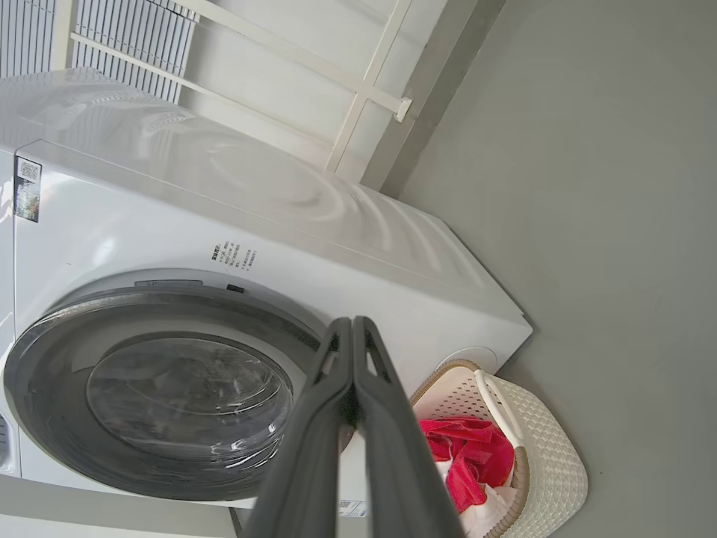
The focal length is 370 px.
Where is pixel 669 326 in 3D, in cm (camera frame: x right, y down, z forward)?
(35.6, 6.5, 42.5)

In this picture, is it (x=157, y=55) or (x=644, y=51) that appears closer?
(x=644, y=51)

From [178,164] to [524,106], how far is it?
69.4cm

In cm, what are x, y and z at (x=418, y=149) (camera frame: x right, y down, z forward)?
(18.4, -37.0, 119.6)

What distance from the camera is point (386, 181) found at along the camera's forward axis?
4.057ft

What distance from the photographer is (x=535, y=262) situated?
63.9cm

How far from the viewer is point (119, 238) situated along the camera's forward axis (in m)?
0.392

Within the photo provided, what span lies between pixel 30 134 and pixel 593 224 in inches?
28.63

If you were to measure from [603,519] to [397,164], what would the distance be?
103.2cm

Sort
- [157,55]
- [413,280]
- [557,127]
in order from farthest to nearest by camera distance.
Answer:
[157,55] > [557,127] > [413,280]

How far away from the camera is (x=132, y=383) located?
20.15 inches

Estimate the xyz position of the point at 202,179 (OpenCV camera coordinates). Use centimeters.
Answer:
(-20.1, -11.4, 47.5)

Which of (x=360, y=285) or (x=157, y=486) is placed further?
(x=157, y=486)

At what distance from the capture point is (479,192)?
2.792 feet

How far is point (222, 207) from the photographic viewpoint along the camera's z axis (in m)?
0.436

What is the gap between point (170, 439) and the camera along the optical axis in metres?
0.595

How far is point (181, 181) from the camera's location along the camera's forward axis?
0.442 meters

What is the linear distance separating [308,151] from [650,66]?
983 millimetres

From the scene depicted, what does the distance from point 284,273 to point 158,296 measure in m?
0.141

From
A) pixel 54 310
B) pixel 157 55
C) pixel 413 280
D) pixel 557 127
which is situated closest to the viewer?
pixel 54 310

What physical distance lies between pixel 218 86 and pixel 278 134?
23.2 cm

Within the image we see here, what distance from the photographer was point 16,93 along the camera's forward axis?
457 millimetres

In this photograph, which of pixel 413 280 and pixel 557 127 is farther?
pixel 557 127
